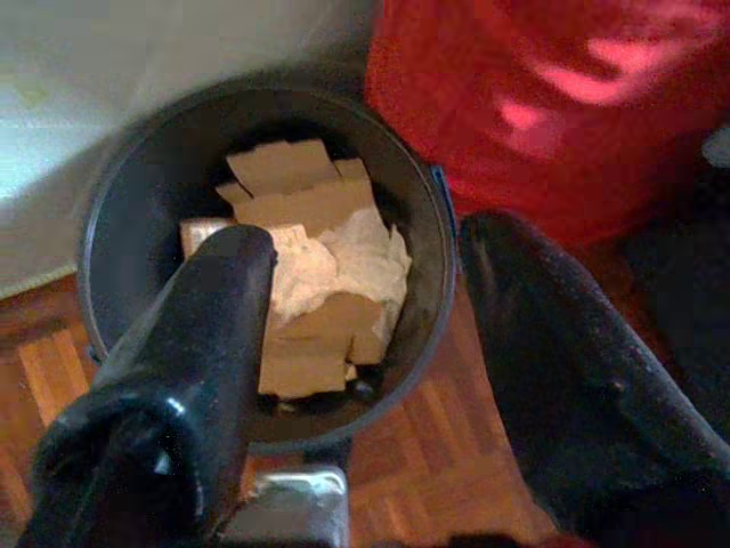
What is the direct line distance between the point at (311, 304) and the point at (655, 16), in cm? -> 37.5 cm
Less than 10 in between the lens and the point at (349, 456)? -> No
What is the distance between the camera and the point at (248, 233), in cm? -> 9.2 cm
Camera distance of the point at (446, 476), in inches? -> 24.6 in
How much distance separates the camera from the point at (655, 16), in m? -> 0.199 m
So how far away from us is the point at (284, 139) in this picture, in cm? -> 43.9 cm
